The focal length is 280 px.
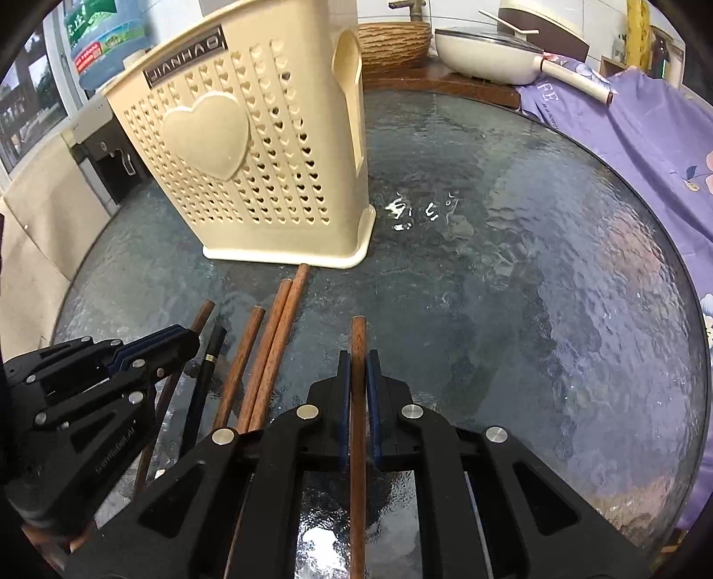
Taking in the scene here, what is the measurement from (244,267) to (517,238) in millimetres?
199

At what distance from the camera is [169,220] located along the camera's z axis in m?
0.249

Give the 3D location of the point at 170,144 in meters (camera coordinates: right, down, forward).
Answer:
(-0.100, -0.077, 0.108)

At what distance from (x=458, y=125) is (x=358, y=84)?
0.248m

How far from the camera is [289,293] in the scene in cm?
15.8

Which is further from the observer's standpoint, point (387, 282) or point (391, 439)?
point (387, 282)

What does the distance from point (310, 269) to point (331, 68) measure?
0.402 feet

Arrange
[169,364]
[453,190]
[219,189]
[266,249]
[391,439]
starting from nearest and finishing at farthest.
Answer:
[391,439] → [169,364] → [219,189] → [266,249] → [453,190]

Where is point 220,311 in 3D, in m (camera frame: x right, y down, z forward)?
(-0.090, 0.017, 0.166)

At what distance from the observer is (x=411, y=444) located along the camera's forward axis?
7.0 centimetres

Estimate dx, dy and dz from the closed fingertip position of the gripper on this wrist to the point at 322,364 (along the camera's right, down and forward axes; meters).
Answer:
(-0.018, 0.004, 0.009)

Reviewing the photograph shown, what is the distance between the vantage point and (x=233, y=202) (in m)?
0.143

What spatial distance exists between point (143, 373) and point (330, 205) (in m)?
0.122

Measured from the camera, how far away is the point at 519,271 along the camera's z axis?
156 mm

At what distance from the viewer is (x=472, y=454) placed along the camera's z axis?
0.209 ft

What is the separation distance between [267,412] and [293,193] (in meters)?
0.113

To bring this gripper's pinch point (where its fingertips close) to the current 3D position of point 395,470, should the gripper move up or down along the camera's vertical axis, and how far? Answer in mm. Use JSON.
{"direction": "down", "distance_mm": 18}

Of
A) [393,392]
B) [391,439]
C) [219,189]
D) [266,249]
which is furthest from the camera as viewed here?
[266,249]

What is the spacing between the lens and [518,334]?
13.2 centimetres

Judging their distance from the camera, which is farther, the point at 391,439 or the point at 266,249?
the point at 266,249

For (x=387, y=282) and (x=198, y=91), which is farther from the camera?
(x=387, y=282)

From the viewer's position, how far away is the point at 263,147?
0.109 m

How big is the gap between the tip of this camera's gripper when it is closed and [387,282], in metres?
0.056

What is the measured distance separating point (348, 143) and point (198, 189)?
9.6 cm

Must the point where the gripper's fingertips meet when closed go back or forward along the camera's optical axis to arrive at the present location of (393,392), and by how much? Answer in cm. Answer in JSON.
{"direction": "back", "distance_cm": 3.6}

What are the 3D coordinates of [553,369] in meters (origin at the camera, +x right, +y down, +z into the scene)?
(0.108, 0.045, 0.116)

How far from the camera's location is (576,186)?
0.206 m
